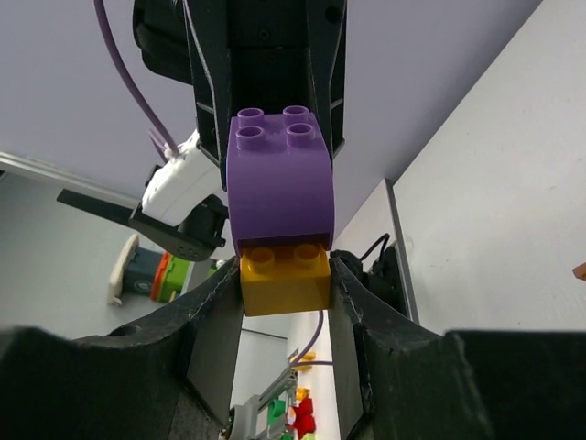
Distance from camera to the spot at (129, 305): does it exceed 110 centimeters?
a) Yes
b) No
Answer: a
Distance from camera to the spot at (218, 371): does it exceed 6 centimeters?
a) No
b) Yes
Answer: b
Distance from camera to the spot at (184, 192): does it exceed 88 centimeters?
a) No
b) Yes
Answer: a
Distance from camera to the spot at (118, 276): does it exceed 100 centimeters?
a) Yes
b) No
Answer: a
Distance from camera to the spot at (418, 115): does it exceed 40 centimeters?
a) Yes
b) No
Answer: a
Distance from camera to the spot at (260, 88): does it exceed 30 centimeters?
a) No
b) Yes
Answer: a
